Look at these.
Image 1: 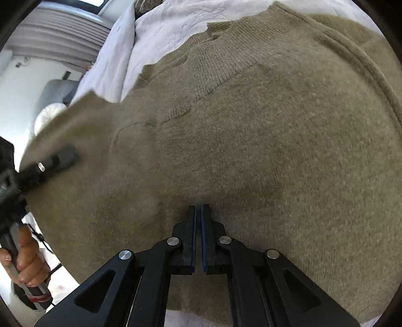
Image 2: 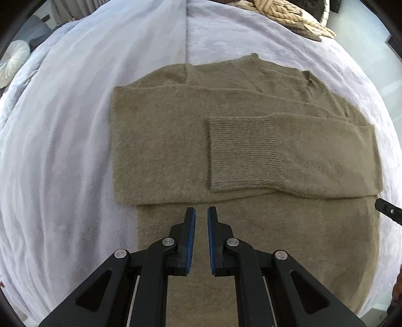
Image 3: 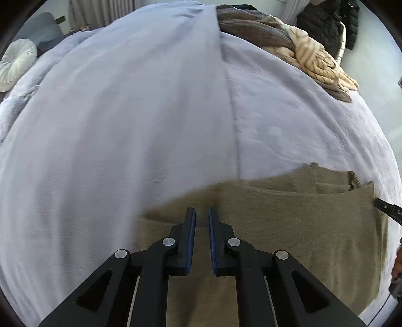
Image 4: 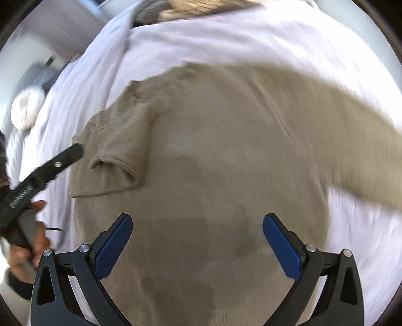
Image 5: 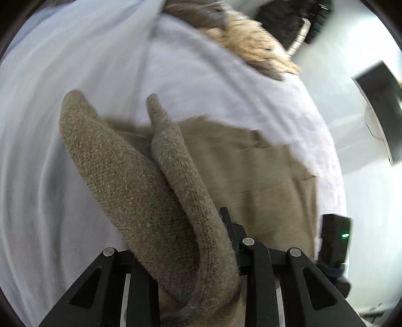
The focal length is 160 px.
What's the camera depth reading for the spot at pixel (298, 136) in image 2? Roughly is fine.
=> Approximately 170 mm.
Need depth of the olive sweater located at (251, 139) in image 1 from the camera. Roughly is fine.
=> Its depth is about 110 mm.
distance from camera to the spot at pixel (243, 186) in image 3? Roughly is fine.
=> It's about 146 mm away.
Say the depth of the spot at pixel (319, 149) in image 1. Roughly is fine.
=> That's 79 mm.
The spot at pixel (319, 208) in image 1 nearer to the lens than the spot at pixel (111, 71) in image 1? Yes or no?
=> Yes.
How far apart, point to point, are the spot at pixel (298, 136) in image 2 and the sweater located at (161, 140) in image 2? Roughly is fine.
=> approx 169 mm
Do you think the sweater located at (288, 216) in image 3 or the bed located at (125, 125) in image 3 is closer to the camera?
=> Should be the sweater.
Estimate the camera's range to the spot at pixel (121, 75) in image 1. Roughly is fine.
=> Depth: 324 mm.
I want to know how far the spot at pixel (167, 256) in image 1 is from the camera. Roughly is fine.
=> Depth: 70 mm.
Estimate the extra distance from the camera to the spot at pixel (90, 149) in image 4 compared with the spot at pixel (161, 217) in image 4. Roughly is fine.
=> It's 73 mm farther away.
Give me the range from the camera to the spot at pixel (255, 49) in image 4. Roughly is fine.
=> 220 mm.
